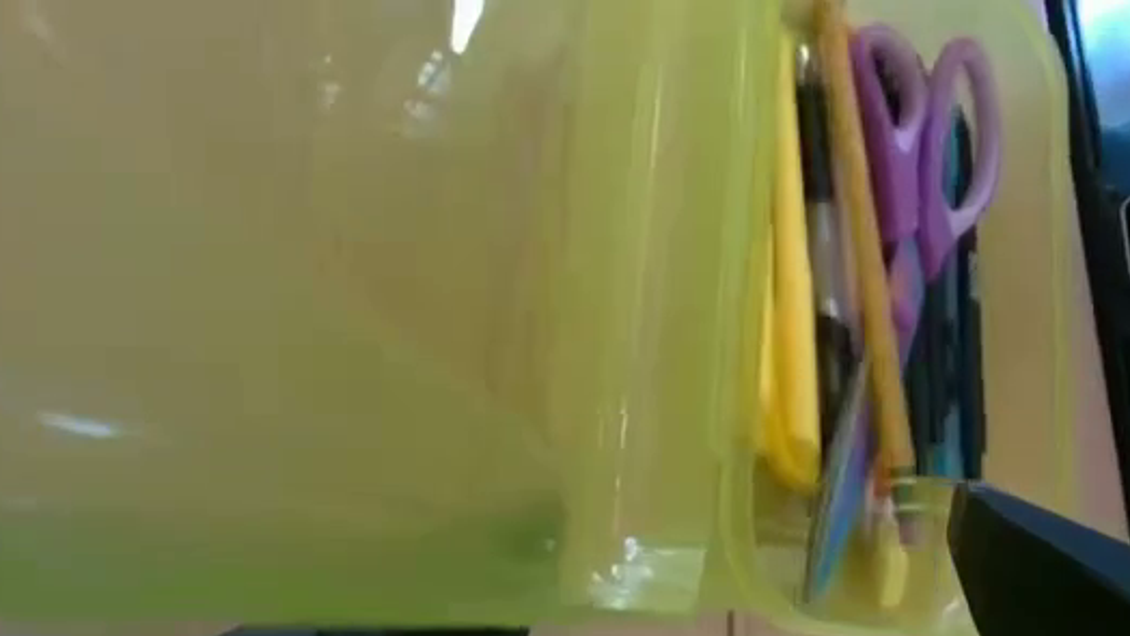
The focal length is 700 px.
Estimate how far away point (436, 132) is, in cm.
15.7
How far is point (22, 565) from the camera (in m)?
0.114
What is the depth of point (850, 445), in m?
0.156
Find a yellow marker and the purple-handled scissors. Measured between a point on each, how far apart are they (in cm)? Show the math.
Yellow marker: at (794, 315), depth ~ 16.1 cm
Purple-handled scissors: at (924, 225), depth ~ 18.3 cm
Difference in the image plane ~ 4.7 cm
Depth difference = 18.3 - 16.1 = 2.2 cm
Distance = sqrt(difference in the image plane**2 + depth difference**2) = sqrt(4.7**2 + 2.2**2) = 5.2 cm
